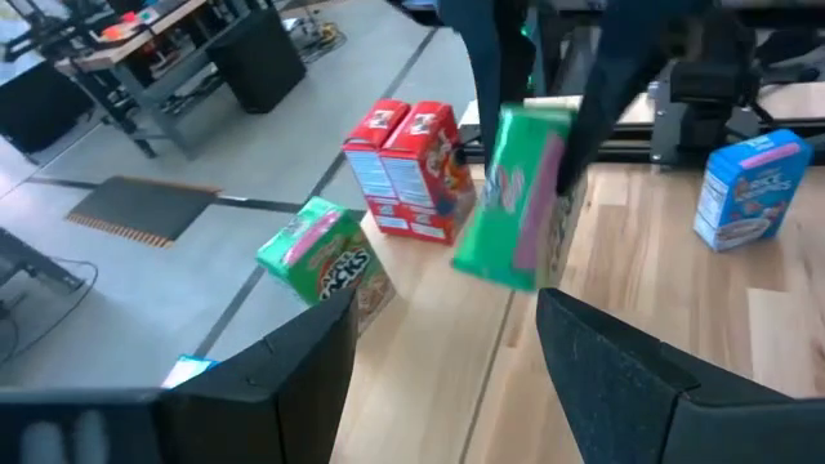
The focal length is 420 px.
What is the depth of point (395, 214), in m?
0.426
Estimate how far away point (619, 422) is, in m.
0.071
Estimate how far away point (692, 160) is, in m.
0.575
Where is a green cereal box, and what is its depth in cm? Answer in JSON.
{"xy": [319, 257], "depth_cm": 31.8}
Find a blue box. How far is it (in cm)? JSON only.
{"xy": [754, 172], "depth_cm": 41.6}
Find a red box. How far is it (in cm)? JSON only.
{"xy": [431, 181], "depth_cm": 37.0}
